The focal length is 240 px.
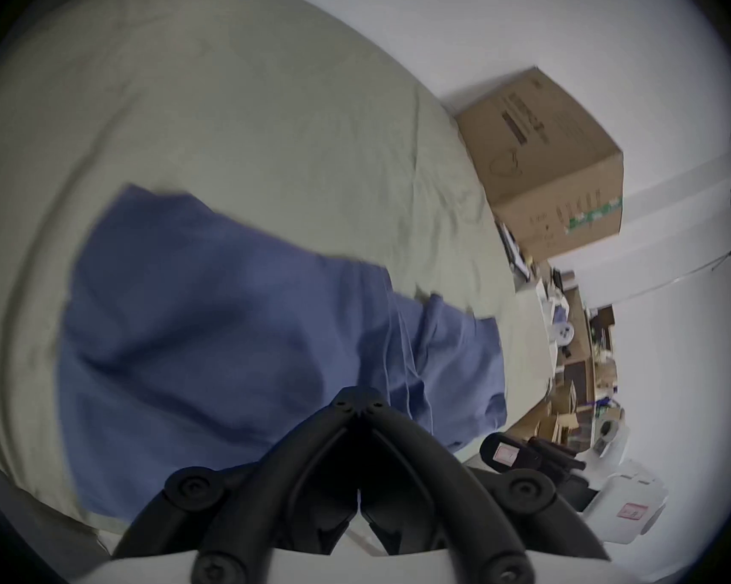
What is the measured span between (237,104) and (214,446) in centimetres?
27.2

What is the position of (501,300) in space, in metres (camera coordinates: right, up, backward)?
(0.294, -0.020, -0.472)

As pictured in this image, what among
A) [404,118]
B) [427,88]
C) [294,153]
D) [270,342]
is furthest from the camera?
[427,88]

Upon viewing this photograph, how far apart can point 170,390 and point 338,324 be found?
117mm

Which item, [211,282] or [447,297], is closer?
[211,282]

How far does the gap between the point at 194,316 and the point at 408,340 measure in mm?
165

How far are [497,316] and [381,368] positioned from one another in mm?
351

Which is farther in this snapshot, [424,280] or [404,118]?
[404,118]

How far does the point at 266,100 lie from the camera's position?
184mm

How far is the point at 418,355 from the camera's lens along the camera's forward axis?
211 millimetres

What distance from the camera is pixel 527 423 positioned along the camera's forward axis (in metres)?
0.929

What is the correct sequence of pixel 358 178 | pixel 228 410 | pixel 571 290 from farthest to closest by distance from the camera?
1. pixel 571 290
2. pixel 358 178
3. pixel 228 410

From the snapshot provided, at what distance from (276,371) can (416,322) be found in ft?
0.459

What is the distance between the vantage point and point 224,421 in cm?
10.5

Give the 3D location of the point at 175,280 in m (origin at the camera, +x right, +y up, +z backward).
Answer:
(-0.101, 0.005, -0.103)

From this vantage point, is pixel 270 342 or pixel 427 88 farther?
pixel 427 88

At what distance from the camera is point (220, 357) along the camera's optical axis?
0.111m

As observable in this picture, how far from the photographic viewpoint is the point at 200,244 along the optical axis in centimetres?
11.8

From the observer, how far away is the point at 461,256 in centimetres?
37.0

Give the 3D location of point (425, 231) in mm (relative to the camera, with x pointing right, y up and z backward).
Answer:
(80, 80, -309)

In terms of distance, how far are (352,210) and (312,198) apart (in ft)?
0.144

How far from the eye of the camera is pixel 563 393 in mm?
1148

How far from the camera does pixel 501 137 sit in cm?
67.2
